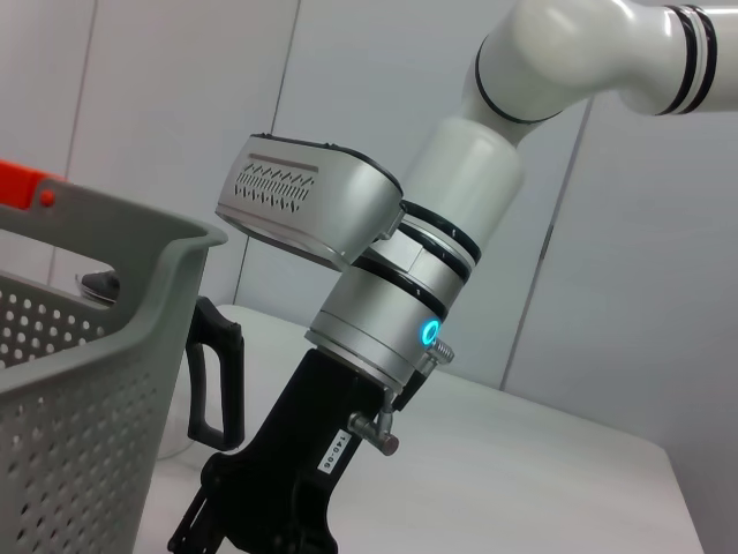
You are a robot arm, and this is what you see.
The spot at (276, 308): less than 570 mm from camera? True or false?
False.
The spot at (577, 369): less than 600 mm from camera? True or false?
False.
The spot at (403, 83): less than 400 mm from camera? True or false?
False.
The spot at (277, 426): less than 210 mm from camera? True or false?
False.
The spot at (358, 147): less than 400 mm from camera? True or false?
False.
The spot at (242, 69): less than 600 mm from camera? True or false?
False.
